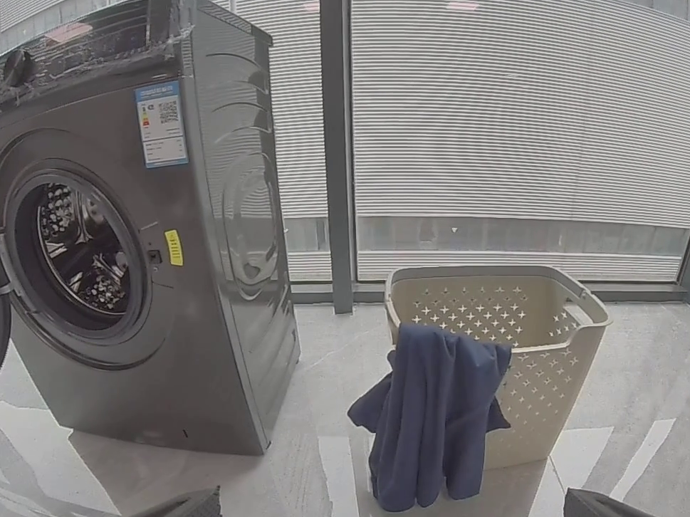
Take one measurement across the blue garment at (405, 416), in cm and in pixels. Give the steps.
Actual size ≈ 28.6 cm
Endpoints: (348, 415), (507, 420)
Size in the image = sqrt((507 - 348)^2 + (420 - 415)^2) = 159 px
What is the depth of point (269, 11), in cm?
93.6
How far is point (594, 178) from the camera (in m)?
1.219
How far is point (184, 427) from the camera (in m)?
0.699
